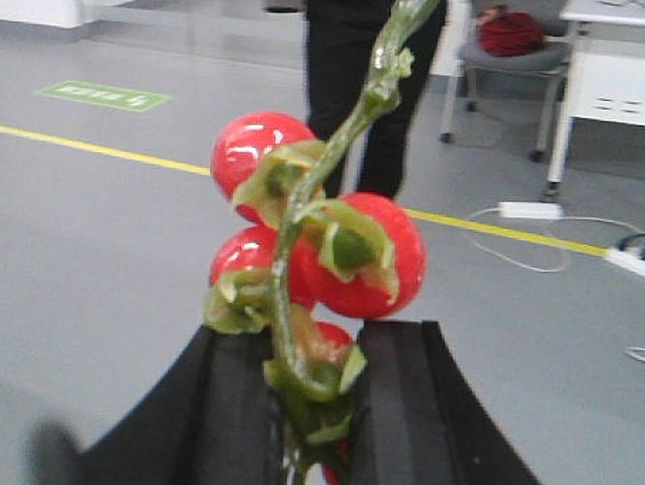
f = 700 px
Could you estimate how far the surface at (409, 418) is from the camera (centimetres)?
roughly 9.5 centimetres
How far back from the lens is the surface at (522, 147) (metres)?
roughly 3.247 metres
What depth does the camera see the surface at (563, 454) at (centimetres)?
roughly 167.6 centimetres
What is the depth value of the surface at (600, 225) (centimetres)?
roughly 259.0 centimetres
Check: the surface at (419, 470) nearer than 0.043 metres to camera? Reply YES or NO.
NO
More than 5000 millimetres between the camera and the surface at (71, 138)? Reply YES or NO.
NO
